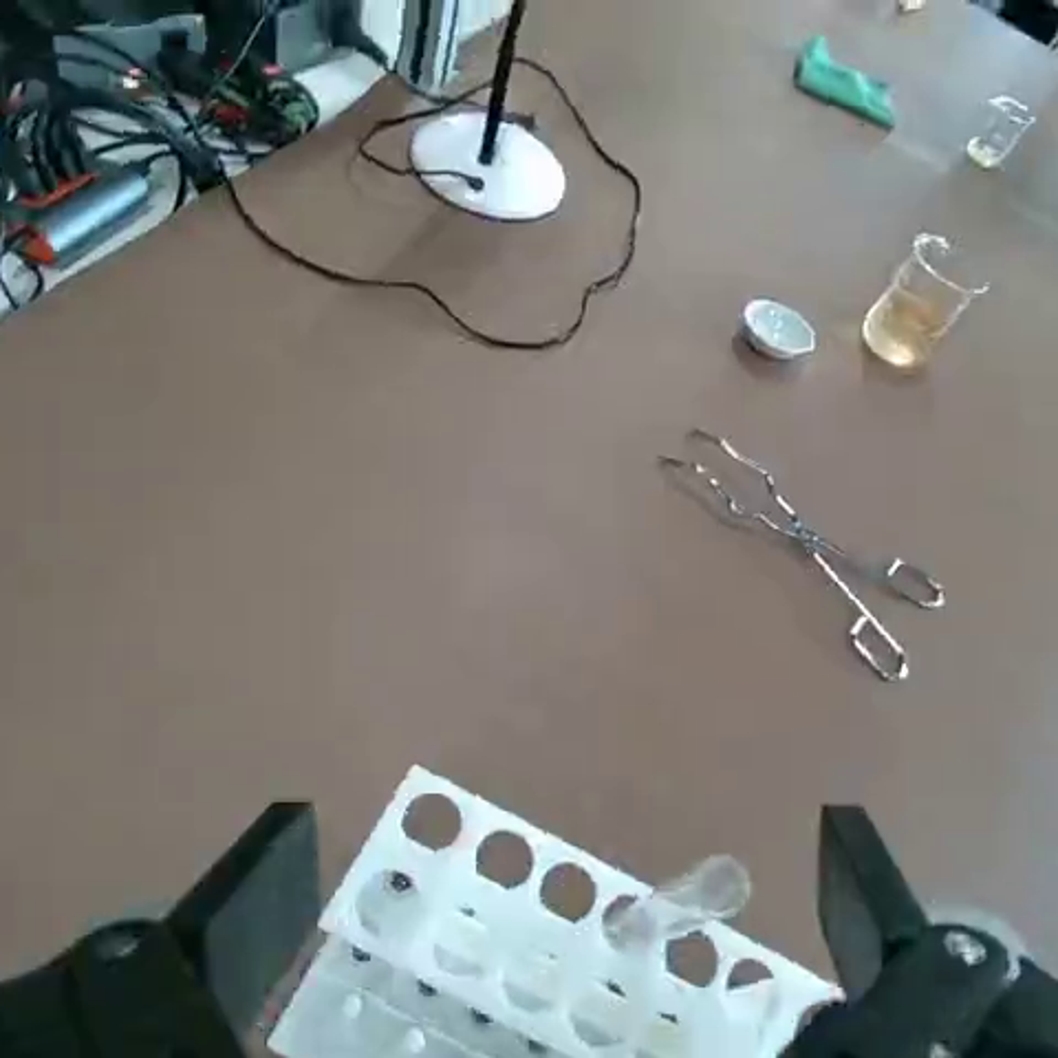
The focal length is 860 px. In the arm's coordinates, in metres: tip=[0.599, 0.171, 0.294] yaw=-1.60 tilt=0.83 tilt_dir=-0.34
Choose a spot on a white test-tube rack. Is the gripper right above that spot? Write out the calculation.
White test-tube rack: at (444, 959)
Spot straight below the gripper: (435, 996)
Offset right in the picture ≈ 0.001 m
Offset up in the picture ≈ 0.012 m
Picture right, in the arm's axes = (cos(yaw), sin(yaw)) = (cos(-1.60), sin(-1.60)) = (-0.029, -1.000)
Picture up, in the arm's axes = (-sin(yaw), cos(yaw)) = (1.000, -0.029)
Move = offset right × picture right + offset up × picture up = 0.001 × (-0.029, -1.000) + 0.012 × (1.000, -0.029) = (0.012, -0.001) m
Target = tip + move = (0.599, 0.171) + (0.012, -0.001) = (0.611, 0.170) m
Length of the move = √(0.012² + (-0.001)²) = 0.012 m
Lined up (within 0.02 m)? 0.012 < 0.02, so yes
